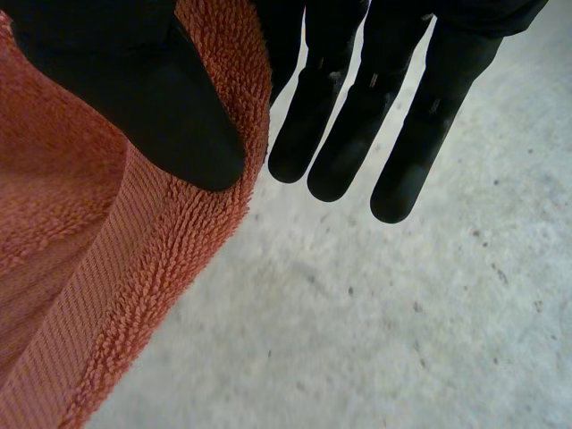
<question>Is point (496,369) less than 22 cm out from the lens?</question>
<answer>No</answer>
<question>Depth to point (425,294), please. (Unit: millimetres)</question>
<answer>560 mm</answer>
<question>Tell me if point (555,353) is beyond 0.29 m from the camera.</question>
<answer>Yes</answer>
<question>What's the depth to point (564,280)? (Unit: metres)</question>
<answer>0.622 m</answer>
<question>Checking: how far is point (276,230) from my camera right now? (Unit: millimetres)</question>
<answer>553 mm</answer>
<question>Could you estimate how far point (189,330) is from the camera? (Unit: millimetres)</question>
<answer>477 mm</answer>
